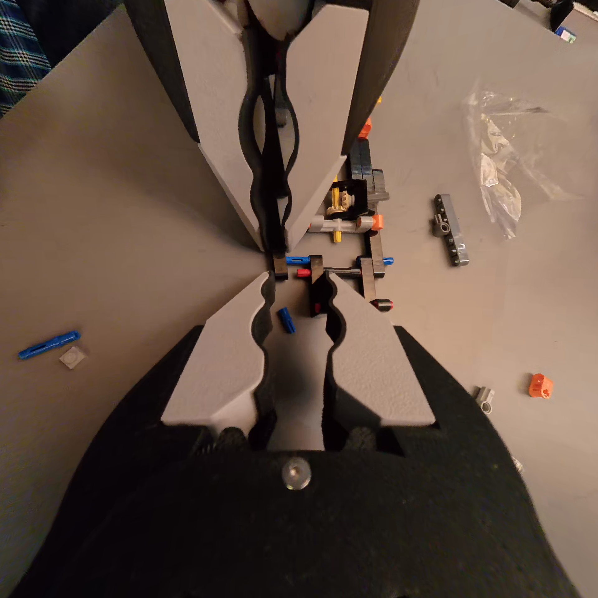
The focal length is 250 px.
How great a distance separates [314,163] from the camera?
108 mm

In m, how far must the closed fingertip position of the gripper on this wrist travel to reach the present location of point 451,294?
0.11

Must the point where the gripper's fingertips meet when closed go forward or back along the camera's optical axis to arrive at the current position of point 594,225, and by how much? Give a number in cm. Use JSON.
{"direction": "forward", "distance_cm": 5.7}

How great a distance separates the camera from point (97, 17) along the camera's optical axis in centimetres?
23.1

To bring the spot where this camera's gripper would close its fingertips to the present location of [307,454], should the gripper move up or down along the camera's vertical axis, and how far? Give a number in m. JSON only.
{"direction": "down", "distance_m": 0.047}

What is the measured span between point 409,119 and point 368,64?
0.488 feet

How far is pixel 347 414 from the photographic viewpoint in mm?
71

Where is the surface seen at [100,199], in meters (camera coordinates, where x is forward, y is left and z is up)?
(0.147, 0.116, 0.058)

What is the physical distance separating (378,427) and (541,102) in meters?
0.34

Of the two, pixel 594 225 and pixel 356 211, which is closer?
pixel 356 211

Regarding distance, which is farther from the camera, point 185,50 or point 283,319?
point 283,319

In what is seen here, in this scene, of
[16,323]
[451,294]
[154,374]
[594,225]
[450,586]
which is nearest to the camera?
[450,586]

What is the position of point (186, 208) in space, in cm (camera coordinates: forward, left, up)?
(15.5, 7.0, 5.6)

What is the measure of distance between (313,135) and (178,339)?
0.393ft

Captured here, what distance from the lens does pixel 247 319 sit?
0.10 metres

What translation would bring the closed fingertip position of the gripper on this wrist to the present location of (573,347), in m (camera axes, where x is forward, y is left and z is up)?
(0.028, -0.198, -0.050)

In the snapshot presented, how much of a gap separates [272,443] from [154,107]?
8.74 inches

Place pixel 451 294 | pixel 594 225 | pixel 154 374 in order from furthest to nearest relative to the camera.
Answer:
pixel 594 225 > pixel 451 294 > pixel 154 374

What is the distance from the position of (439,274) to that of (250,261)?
130mm

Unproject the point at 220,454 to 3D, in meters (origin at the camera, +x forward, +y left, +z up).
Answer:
(0.052, 0.017, -0.032)

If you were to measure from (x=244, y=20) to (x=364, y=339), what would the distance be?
0.416 feet

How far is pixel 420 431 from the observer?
0.199 feet

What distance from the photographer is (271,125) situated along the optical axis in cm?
17.0

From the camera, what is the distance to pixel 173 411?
64mm

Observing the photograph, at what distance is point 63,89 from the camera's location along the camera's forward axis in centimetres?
15.7

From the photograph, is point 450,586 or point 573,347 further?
point 573,347

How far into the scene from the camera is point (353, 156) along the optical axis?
0.17 meters
